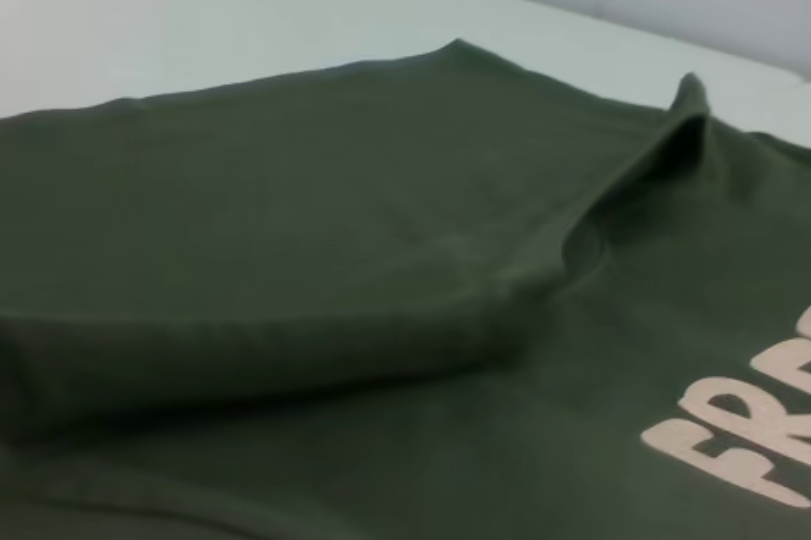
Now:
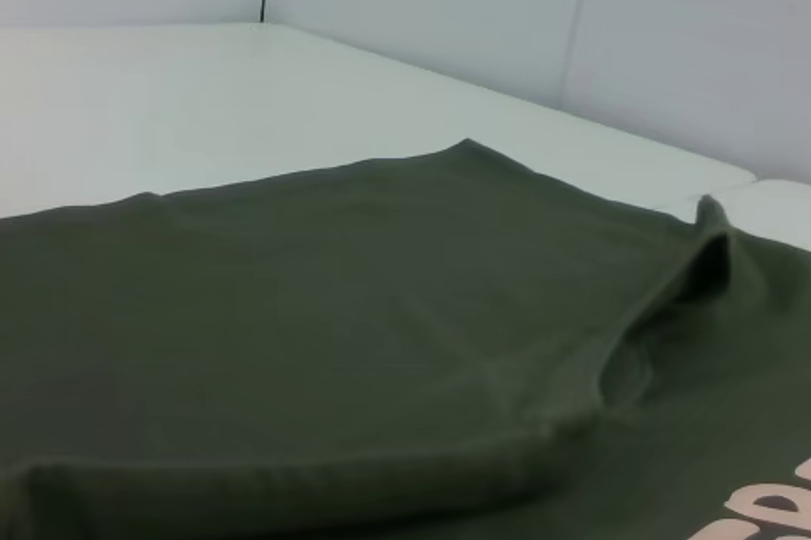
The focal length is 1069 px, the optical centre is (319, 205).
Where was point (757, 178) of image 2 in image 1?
[803, 81]
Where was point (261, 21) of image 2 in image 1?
out of view
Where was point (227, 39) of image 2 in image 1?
out of view
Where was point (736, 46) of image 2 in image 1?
out of view
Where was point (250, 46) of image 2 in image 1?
out of view
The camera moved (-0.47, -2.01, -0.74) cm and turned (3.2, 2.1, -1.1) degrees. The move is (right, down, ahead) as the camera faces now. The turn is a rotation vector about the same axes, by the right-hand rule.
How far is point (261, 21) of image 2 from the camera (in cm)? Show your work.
Same point in image 1: out of view, so can't triangulate
Depth ≈ 121.3 cm
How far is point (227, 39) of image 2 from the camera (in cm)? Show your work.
Same point in image 1: out of view, so can't triangulate
Depth ≈ 109.8 cm
